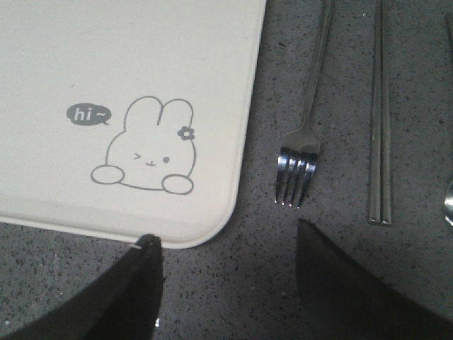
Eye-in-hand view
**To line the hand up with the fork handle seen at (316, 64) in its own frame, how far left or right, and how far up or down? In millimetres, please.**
right by 65 millimetres and up by 47 millimetres

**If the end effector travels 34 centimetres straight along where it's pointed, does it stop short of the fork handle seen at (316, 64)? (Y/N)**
N

